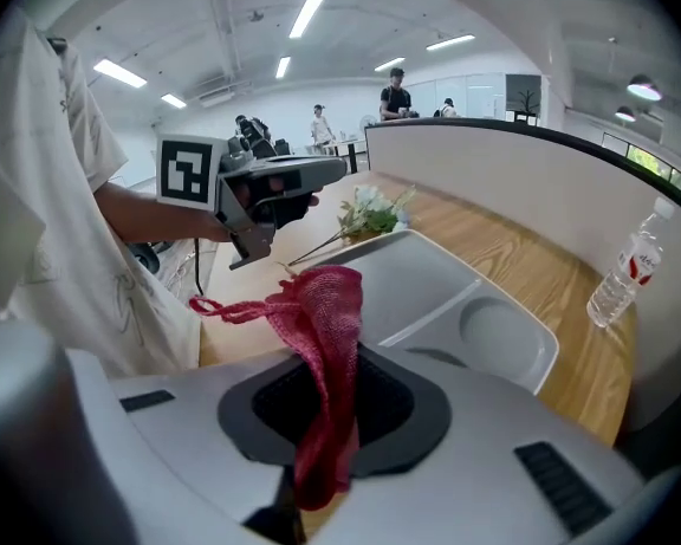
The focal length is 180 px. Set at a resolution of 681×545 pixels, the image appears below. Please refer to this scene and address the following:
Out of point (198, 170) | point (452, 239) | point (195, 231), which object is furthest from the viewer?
point (452, 239)

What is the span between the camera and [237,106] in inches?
123.45

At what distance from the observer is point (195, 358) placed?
9.29 inches

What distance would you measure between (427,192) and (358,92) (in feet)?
19.645

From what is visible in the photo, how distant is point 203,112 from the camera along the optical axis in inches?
114.91

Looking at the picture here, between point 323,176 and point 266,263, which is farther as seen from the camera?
point 266,263

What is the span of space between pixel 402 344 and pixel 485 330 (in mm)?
83

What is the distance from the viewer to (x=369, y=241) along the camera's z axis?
0.262m

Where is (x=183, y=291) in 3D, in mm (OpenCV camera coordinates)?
(-1773, 248, 1652)

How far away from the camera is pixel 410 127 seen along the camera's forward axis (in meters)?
0.539

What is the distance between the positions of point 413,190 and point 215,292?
51.3cm

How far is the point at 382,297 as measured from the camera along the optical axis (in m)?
0.196

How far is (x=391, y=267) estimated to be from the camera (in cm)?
22.8

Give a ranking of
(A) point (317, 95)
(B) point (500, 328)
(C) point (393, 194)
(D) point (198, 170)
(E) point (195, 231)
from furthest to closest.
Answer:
(A) point (317, 95) → (C) point (393, 194) → (E) point (195, 231) → (B) point (500, 328) → (D) point (198, 170)

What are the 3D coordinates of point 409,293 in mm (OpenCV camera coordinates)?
(77, 25, 193)

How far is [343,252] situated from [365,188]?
0.218 meters

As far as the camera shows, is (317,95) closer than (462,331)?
No

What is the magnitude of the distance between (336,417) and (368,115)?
6.383 m

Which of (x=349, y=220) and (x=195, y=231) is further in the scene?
(x=349, y=220)

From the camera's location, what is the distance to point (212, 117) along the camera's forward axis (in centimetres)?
305.2

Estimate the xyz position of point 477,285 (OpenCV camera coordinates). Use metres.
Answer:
(0.157, 0.017, 0.177)

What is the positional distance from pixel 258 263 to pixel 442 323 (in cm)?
41.7

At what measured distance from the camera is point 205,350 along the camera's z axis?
0.259m
